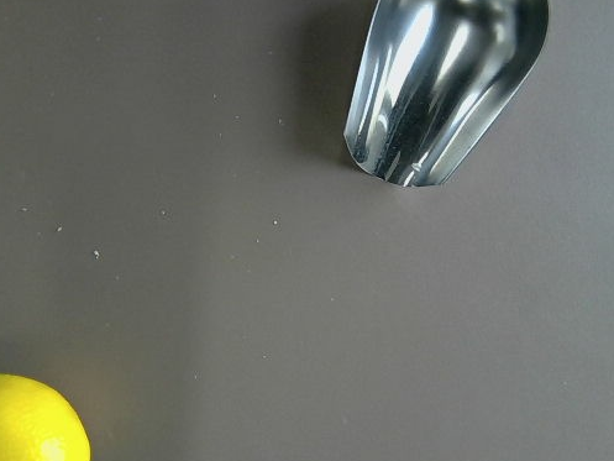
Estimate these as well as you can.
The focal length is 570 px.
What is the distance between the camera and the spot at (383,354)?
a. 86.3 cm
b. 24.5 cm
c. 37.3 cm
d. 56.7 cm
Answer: c. 37.3 cm
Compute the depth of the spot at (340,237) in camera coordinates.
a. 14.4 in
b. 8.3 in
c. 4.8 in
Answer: a. 14.4 in
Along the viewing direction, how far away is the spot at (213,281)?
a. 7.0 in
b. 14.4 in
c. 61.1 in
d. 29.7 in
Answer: b. 14.4 in
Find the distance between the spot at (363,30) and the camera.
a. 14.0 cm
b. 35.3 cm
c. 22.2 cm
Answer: b. 35.3 cm
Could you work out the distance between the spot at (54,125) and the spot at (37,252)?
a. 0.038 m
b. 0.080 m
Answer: b. 0.080 m
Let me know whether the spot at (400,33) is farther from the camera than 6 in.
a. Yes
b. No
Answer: a. Yes
